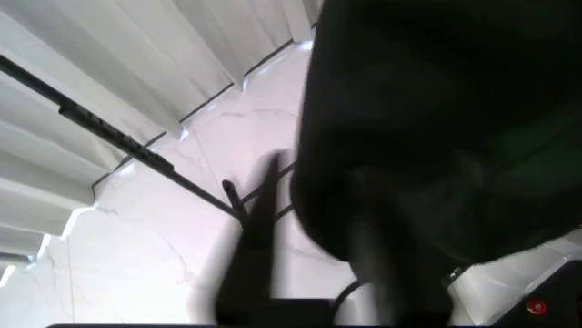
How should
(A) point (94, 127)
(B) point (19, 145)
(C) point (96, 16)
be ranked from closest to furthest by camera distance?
1. (A) point (94, 127)
2. (C) point (96, 16)
3. (B) point (19, 145)

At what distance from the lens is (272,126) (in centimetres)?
131.7

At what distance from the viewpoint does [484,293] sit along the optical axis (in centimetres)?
61.2

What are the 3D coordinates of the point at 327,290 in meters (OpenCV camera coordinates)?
(0.127, 0.401, 0.947)

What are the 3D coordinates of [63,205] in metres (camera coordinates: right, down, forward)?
(-1.055, 0.190, 1.378)

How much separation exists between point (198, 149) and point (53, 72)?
60.2 cm

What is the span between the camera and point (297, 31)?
1414 millimetres

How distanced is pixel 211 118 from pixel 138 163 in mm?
436

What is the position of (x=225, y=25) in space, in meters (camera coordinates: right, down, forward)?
(-0.277, -0.624, 1.316)

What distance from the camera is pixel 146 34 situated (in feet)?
3.861

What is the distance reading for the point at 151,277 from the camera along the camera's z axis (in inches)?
46.29

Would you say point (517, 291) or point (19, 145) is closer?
point (517, 291)

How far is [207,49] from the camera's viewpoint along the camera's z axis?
1.288 m

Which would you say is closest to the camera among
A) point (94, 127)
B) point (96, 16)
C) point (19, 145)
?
point (94, 127)

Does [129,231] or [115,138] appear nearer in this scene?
[115,138]

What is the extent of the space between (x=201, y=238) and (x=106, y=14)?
891mm

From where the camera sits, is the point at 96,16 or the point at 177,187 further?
the point at 177,187

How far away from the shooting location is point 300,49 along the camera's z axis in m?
1.474

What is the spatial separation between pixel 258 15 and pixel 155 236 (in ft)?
3.560

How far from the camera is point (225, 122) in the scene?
141.7 cm

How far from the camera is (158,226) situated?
1.276 metres

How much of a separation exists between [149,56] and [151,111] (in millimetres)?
241

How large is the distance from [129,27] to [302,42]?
0.760 m
